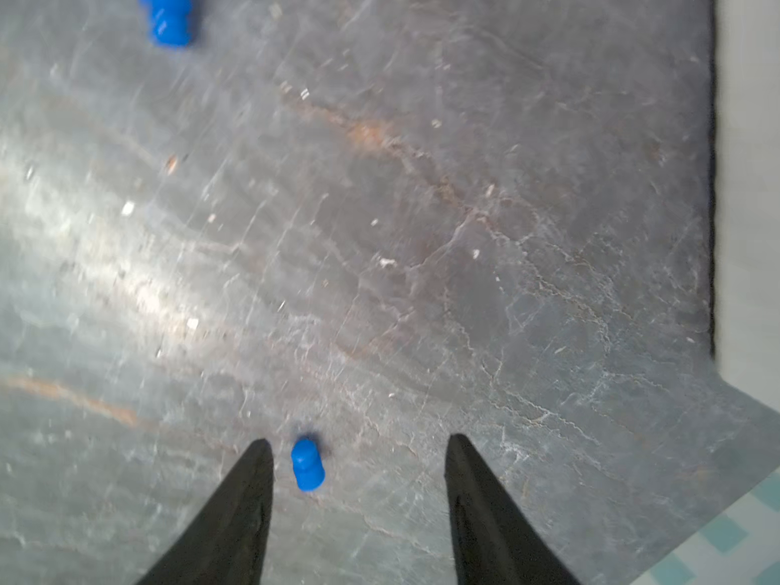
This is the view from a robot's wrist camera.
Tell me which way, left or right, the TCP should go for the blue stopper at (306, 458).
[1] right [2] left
[2] left
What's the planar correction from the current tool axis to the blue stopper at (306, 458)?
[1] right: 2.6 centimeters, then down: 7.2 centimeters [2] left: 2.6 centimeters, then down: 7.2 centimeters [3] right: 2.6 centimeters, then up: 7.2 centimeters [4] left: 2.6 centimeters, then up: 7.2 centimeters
[2] left: 2.6 centimeters, then down: 7.2 centimeters
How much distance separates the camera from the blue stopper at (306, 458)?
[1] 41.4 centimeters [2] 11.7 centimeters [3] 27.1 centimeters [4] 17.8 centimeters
[4] 17.8 centimeters
